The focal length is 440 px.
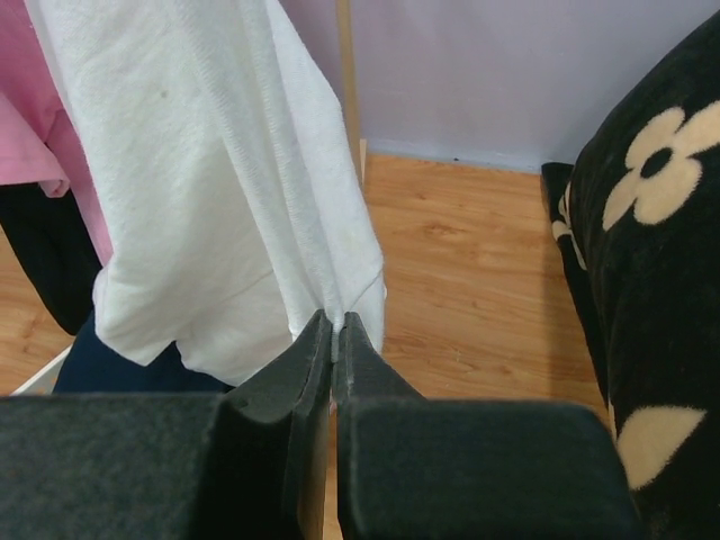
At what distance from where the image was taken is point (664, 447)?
0.736ft

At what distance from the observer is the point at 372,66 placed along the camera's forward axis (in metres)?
0.631

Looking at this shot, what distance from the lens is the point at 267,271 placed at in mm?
201

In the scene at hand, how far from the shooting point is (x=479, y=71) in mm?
590

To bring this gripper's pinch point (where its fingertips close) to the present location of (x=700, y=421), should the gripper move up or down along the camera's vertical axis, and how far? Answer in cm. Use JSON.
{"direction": "down", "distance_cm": 5.3}

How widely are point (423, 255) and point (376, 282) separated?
38.0cm

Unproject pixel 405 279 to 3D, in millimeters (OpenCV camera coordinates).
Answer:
(57, 14, 511)

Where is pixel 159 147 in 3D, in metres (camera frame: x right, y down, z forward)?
(-0.079, -0.047, 0.173)

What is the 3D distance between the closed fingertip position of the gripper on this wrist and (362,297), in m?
0.014

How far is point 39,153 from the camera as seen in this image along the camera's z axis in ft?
0.896

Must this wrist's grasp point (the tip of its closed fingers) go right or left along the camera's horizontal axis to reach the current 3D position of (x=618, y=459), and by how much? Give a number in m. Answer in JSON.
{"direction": "right", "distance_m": 0.026}

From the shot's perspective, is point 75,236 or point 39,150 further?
point 75,236

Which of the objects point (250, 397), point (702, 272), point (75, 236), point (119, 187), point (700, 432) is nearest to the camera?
point (250, 397)

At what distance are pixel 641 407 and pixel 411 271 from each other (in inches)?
11.70

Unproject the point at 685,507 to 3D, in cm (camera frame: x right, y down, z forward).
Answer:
(15.5, 11.3, 20.4)

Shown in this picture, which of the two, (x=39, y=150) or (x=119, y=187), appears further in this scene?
(x=39, y=150)

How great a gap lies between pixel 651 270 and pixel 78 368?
1.296 feet

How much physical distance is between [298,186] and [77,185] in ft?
0.920

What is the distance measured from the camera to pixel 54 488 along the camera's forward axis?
1.17 inches

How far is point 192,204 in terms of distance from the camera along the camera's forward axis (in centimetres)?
18.1

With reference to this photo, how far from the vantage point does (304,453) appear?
74 millimetres

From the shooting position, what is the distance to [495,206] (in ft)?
1.933

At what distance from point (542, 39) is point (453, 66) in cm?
11.4

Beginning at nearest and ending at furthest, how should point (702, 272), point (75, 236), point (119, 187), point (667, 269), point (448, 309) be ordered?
point (119, 187) → point (702, 272) → point (667, 269) → point (75, 236) → point (448, 309)

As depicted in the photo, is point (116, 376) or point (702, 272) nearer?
point (702, 272)

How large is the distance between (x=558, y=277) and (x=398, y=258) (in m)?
0.185

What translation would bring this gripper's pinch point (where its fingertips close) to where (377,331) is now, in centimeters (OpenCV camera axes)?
(1.4, 0.4, 1.1)
